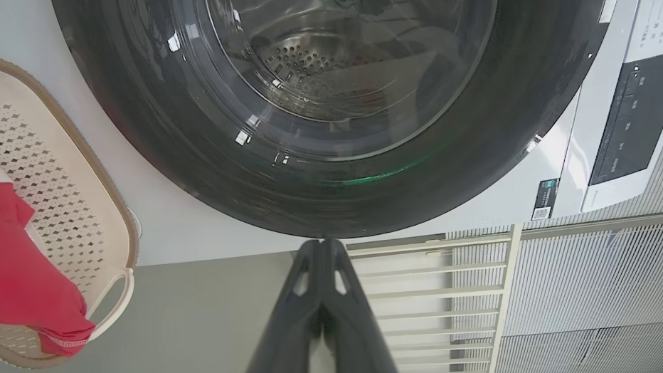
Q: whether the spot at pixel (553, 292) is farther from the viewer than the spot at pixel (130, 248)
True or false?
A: true
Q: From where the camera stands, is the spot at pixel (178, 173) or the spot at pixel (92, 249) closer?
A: the spot at pixel (178, 173)
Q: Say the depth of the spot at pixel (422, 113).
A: 393 millimetres
